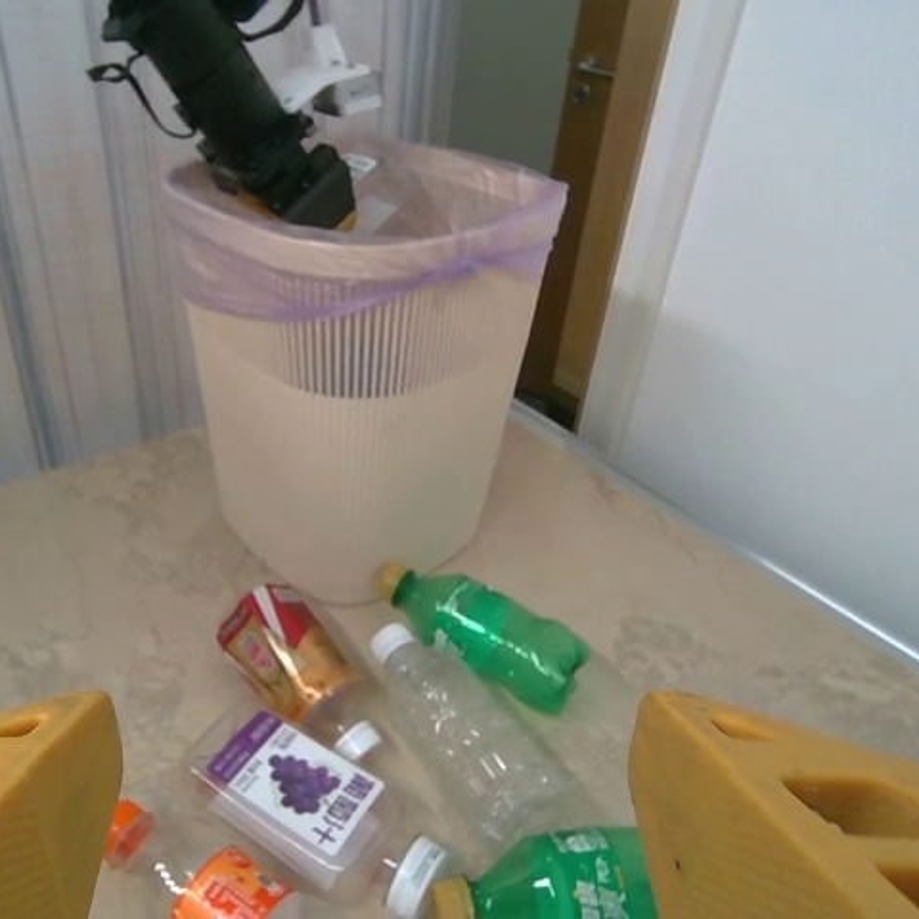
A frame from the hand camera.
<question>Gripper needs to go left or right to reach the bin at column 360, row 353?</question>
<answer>left</answer>
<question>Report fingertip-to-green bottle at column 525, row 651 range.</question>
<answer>~44.9cm</answer>
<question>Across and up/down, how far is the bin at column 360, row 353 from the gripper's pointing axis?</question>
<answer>left 1.2cm and down 8.2cm</answer>
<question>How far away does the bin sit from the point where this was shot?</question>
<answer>~46.9cm</answer>
